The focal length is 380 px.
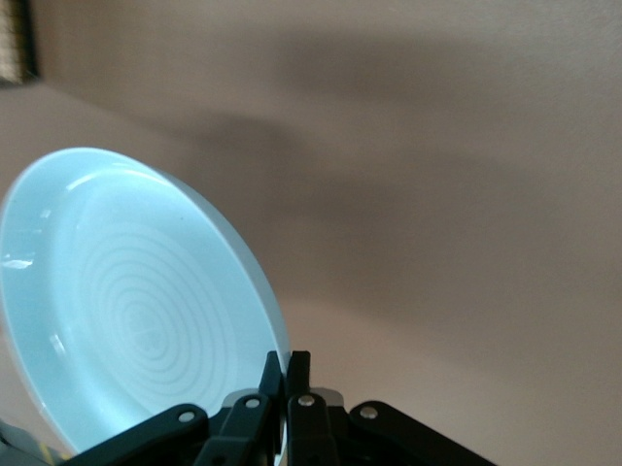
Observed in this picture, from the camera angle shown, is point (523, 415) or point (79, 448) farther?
point (523, 415)

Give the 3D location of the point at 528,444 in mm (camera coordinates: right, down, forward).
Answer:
(213, 208, 369)

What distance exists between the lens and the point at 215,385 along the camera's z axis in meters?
0.191

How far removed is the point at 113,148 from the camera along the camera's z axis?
38.0 centimetres

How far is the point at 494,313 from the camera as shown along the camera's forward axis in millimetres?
318

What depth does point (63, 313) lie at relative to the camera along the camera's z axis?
22.0cm

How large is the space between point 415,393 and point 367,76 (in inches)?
12.31

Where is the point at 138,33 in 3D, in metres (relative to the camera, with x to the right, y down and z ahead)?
(-0.147, -0.170, 0.314)

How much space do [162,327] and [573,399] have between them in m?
0.350

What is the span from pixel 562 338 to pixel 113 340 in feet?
1.099

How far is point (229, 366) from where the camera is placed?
0.185 meters

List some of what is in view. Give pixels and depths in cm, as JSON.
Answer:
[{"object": "plate", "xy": [126, 302], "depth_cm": 20.5}]

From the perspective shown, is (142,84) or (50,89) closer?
(142,84)

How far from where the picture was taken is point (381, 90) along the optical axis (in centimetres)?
27.0

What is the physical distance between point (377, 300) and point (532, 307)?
0.128 meters

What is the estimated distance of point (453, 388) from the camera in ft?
1.214

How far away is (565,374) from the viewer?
32.1 centimetres

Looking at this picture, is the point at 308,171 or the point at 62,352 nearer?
the point at 62,352
